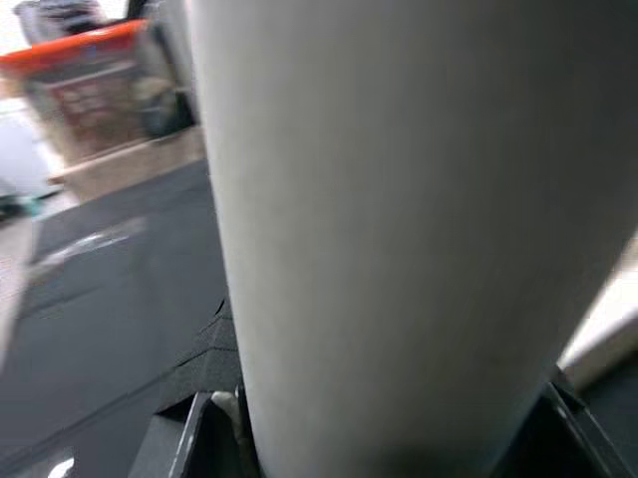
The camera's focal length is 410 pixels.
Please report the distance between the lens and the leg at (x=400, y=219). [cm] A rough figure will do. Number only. 4
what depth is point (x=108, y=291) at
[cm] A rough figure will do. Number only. 48
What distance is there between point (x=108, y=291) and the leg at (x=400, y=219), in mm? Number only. 518
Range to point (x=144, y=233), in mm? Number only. 592
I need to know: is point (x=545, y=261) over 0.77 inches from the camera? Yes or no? Yes
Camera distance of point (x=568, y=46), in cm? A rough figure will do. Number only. 4
